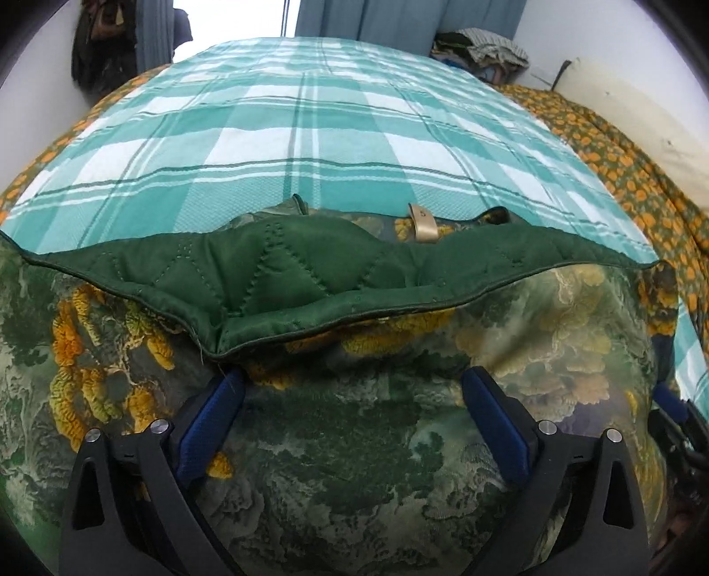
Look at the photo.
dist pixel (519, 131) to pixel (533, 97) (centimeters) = 78.5
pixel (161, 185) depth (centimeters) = 16.7
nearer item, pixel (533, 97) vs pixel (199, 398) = pixel (199, 398)
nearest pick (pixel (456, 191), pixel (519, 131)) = pixel (456, 191)
